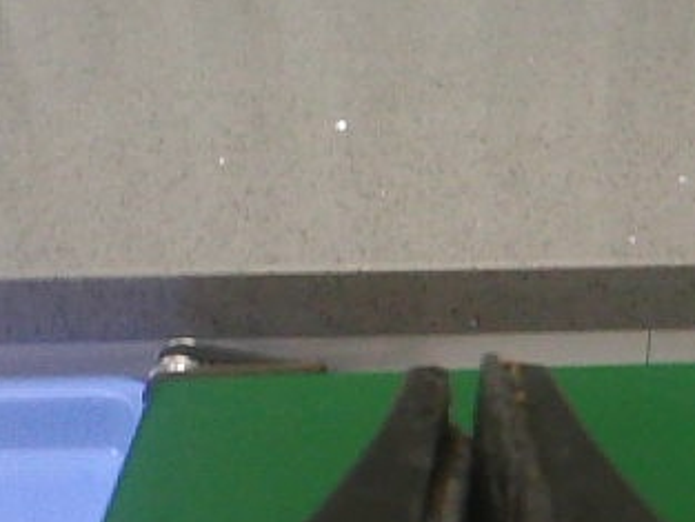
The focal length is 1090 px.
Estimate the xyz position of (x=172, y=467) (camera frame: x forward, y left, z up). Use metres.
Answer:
(0.459, 0.070, -0.083)

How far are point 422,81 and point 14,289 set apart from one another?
11.35 inches

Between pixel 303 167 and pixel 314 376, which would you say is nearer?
pixel 314 376

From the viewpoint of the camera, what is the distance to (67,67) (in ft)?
2.475

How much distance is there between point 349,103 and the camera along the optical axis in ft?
2.227

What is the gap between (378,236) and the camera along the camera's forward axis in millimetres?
545

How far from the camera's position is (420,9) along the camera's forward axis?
81.2 cm

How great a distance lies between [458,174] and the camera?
0.593 meters

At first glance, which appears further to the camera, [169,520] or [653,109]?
[653,109]

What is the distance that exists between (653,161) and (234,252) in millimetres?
234

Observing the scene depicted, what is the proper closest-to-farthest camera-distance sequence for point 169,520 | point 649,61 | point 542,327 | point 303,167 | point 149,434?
point 169,520, point 149,434, point 542,327, point 303,167, point 649,61

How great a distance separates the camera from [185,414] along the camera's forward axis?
484 millimetres

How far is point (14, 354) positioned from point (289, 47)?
300mm

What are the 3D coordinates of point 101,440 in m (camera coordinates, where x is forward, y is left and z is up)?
(0.572, 0.121, -0.089)

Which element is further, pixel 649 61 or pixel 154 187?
pixel 649 61

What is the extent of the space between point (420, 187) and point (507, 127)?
86 millimetres

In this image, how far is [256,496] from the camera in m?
0.440

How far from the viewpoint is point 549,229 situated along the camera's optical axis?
0.538 meters

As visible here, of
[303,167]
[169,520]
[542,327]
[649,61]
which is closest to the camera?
[169,520]

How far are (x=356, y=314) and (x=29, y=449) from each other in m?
0.179

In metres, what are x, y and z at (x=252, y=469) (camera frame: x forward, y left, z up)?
(0.453, 0.037, -0.084)

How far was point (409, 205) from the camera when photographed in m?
0.567

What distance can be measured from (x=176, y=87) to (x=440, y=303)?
0.276 metres
